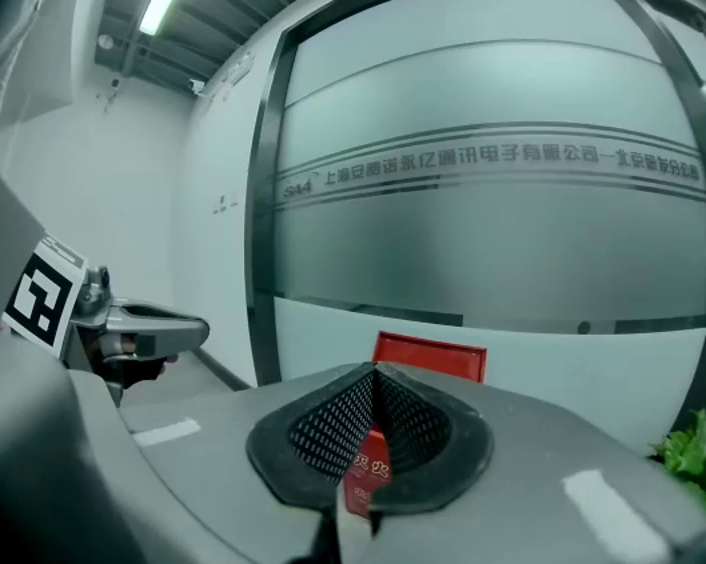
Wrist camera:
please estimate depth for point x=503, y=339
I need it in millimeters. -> It's 509 mm away.
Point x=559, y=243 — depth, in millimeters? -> It's 394 mm away.
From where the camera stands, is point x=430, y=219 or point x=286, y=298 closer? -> Point x=430, y=219 is the nearer one.
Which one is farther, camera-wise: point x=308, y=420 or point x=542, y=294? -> I'd go with point x=542, y=294.
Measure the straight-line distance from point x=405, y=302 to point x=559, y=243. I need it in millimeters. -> Roughly 521 mm in a straight line.
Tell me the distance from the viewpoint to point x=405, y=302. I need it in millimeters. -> Around 675 mm.
